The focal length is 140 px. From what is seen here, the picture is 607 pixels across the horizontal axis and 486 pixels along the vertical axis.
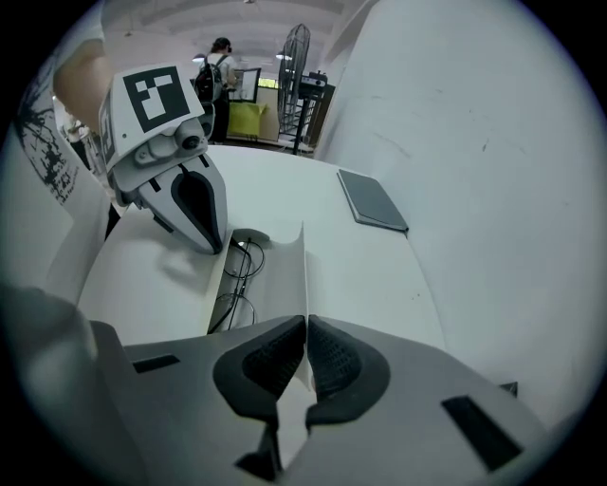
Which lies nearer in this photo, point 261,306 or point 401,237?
point 261,306

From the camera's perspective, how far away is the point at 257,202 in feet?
0.828

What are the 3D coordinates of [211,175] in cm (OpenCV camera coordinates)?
(-11.0, -8.2, 14.4)

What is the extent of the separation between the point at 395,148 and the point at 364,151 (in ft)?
0.705

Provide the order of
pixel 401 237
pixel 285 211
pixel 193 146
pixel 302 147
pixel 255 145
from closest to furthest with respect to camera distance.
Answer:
pixel 193 146 < pixel 285 211 < pixel 401 237 < pixel 255 145 < pixel 302 147

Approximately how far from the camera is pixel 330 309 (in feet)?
0.558

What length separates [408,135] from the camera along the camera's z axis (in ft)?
1.006

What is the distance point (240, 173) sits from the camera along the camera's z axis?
301 mm

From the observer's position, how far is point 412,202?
306mm

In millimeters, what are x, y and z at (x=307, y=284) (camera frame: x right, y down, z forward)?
(4, 53, 183)

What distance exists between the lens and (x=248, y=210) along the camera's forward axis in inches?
9.29

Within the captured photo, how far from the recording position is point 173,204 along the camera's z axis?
10.8cm

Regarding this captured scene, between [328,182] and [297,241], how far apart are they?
0.745 ft

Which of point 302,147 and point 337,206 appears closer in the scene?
point 337,206

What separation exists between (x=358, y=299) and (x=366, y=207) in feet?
0.697

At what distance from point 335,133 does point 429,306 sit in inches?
50.00

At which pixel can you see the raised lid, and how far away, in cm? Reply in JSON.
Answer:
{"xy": [284, 276], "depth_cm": 18.1}

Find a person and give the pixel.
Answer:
(221,65)

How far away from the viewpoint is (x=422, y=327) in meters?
0.178
